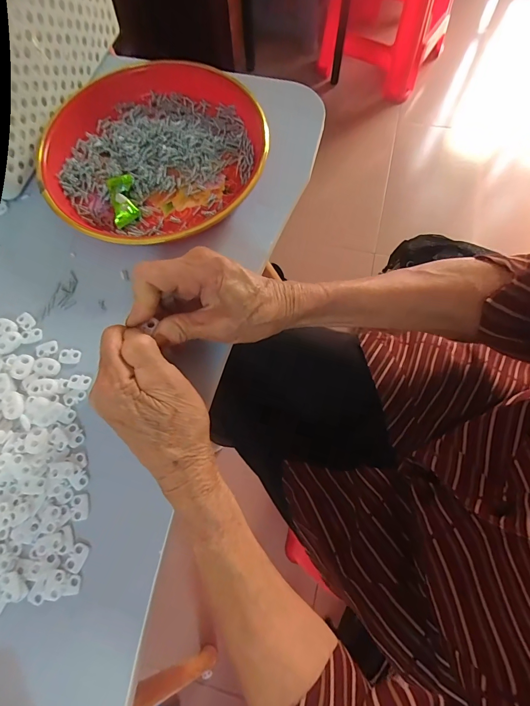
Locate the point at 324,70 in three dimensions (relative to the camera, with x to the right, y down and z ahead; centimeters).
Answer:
(26.1, -123.5, 154.3)

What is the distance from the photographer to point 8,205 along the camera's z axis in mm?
357

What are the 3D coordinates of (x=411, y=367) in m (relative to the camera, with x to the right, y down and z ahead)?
(0.155, 0.015, 0.373)

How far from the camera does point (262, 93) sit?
0.413 metres

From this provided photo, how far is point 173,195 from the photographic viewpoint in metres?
0.350

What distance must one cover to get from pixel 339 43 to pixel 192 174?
150.2 cm

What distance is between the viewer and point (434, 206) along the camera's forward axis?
1932 millimetres

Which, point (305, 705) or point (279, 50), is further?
point (279, 50)

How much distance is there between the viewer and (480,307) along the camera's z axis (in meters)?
0.284

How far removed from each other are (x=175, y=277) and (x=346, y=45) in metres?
1.624

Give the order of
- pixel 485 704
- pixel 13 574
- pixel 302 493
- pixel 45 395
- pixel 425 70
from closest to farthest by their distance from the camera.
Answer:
1. pixel 485 704
2. pixel 13 574
3. pixel 45 395
4. pixel 302 493
5. pixel 425 70

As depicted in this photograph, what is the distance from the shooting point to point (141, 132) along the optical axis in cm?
36.6

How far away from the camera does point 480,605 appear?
9.10 inches

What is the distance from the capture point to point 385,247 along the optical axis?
206.6 centimetres

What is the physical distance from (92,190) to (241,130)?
0.536 ft

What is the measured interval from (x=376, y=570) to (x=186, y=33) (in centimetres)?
195.3

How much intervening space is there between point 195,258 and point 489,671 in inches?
11.94

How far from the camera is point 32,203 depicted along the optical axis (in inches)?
14.15

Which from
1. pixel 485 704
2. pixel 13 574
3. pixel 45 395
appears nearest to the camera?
pixel 485 704

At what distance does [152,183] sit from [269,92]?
0.617ft

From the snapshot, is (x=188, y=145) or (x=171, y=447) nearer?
(x=171, y=447)

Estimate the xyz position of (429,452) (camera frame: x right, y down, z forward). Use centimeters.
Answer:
(14.9, 9.0, 32.0)

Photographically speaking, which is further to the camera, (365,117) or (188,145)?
(365,117)
